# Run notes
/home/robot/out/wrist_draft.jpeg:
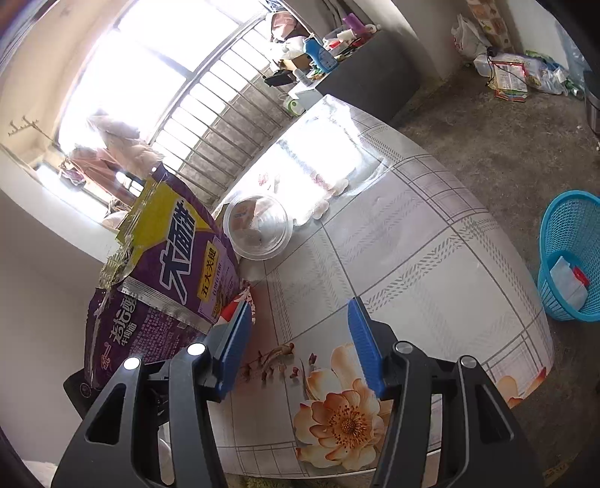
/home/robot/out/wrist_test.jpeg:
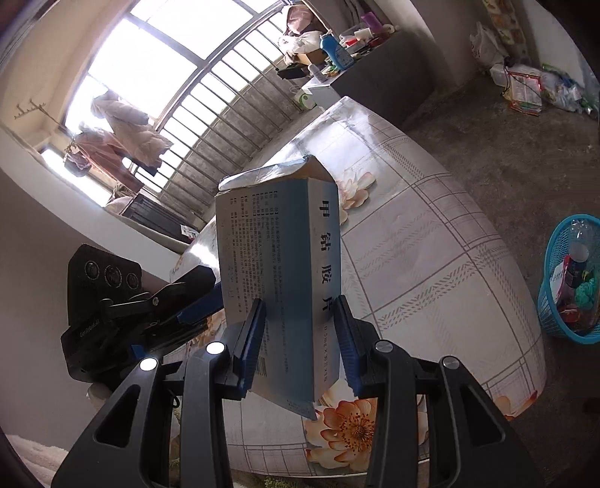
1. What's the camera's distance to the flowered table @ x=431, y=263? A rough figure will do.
17 cm
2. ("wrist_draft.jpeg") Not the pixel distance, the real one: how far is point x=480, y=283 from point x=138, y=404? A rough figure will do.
19 cm
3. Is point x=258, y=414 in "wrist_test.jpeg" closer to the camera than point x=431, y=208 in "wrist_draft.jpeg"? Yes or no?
No
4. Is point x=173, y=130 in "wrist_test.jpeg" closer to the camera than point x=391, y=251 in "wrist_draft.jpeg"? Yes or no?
No
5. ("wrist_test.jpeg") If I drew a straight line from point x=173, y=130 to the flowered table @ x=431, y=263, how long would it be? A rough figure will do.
253 cm
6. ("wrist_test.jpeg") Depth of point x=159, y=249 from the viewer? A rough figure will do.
141 cm
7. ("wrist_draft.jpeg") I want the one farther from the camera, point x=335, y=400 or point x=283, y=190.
Point x=283, y=190
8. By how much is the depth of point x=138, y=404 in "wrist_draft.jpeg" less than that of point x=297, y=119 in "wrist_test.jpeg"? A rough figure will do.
199 cm
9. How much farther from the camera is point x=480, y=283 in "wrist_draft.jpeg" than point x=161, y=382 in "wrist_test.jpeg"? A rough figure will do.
6 cm
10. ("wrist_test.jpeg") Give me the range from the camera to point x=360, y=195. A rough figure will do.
27 cm
